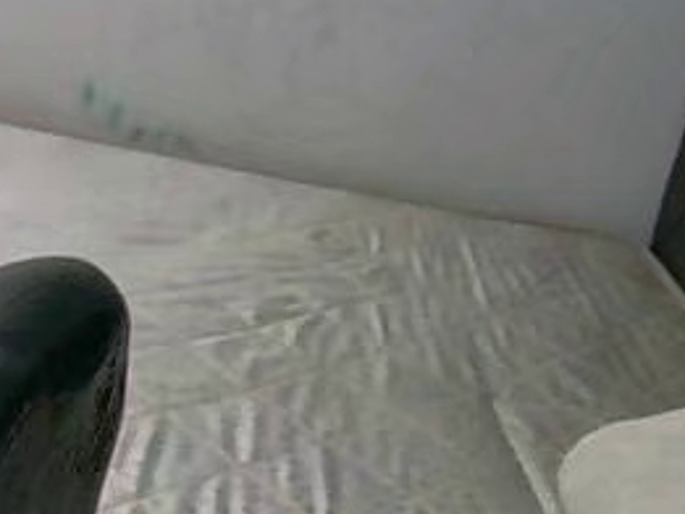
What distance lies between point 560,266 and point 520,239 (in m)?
0.074

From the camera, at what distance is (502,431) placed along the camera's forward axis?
94.0 centimetres

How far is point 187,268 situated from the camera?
3.659 ft

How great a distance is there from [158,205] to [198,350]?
34.1cm

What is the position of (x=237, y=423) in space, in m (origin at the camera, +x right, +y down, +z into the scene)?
(-0.083, 0.134, 0.865)

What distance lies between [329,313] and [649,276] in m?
0.491

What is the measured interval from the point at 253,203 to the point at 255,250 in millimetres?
138

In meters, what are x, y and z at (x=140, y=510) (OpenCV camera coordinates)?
(-0.137, 0.174, 0.739)

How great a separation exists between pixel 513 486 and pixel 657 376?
308 mm

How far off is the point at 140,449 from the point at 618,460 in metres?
0.356

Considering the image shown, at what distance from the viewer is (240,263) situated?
1.149 meters

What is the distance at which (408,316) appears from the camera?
3.657ft

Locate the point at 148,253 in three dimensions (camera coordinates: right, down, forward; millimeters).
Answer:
(-201, -4, 1130)

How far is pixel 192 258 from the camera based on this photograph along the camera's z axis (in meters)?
1.139

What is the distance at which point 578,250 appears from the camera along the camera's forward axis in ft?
4.584

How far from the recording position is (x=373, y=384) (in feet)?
3.185

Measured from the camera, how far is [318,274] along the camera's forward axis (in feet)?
3.834

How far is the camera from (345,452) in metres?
0.857
